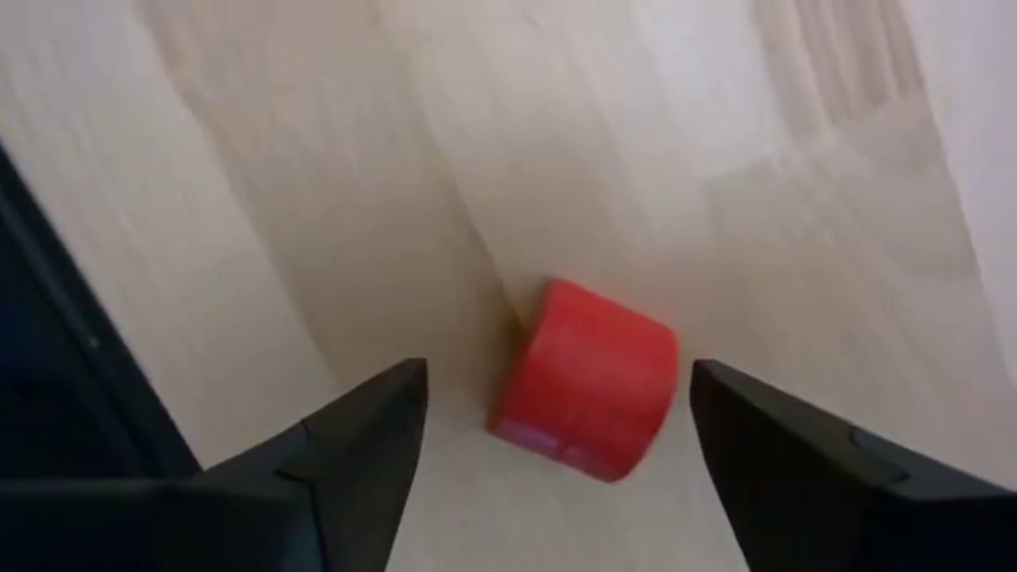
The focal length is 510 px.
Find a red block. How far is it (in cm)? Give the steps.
Location: (583, 382)
Opposite edges: (555, 460), (625, 308)
Size in the image = √((625 − 555)² + (460 − 308)²) = 167 px
Actual size ≈ 3.4 cm
Depth = focal length × actual size / size in the image = 510 × 3.4 / 167 = 10.4 cm
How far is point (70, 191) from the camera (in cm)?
11.4
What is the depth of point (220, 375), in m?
0.121
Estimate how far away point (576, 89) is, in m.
0.103
